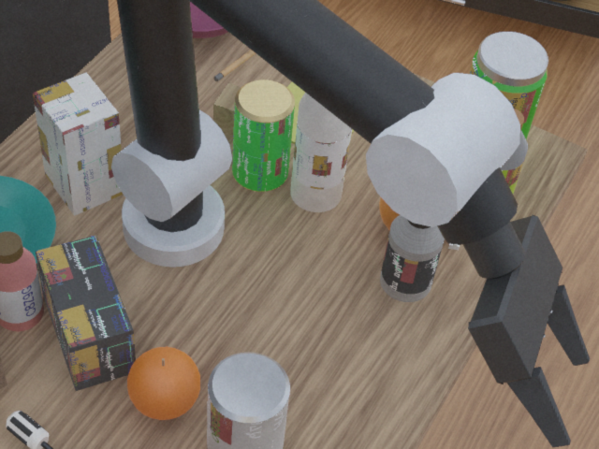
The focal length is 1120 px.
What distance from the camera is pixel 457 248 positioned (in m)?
1.258

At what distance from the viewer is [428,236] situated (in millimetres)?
1144

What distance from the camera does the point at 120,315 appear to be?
3.549 feet

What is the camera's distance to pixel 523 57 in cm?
125.6

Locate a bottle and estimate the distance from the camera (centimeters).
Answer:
(318, 157), 121.5 centimeters

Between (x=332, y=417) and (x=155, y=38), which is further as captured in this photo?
(x=332, y=417)

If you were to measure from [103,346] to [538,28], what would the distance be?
2.072 metres

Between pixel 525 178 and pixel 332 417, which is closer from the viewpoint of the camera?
pixel 332 417

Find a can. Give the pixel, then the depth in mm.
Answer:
(247, 403), 993 mm

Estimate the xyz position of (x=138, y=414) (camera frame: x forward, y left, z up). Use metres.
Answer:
(1.102, 0.158, -0.187)

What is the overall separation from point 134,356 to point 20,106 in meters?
0.620

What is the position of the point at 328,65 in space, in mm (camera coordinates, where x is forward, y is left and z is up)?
(878, -23, 124)

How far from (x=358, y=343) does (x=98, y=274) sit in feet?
0.916

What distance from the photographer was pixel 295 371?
1.147m

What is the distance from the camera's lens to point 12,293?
110.3 centimetres

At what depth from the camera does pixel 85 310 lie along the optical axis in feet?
3.554

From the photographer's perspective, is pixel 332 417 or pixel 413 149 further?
pixel 332 417

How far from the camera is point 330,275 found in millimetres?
1229

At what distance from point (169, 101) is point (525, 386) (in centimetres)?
42.6
